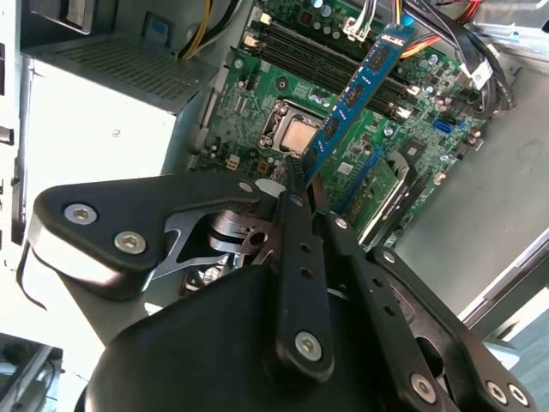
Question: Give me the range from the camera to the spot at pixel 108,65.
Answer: approximately 0.209 m

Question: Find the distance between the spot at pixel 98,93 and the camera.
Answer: approximately 0.182 m

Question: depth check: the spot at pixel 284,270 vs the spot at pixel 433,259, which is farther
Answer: the spot at pixel 433,259

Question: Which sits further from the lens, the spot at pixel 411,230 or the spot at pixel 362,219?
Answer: the spot at pixel 411,230

